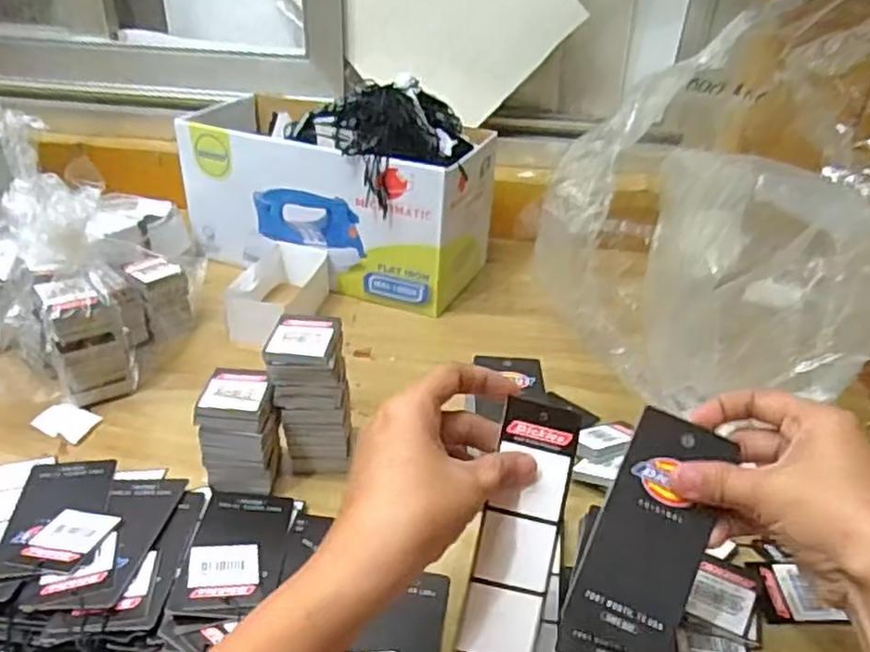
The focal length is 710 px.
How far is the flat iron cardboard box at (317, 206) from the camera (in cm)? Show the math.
Endpoints: (180, 175), (490, 226)
Real span ≈ 30.2 cm
Apparent span = √((490 − 180)² + (226 − 175)²) = 314 px
Depth = focal length × real span ÷ apparent span = 710 × 30.2 ÷ 314 = 68.3 cm
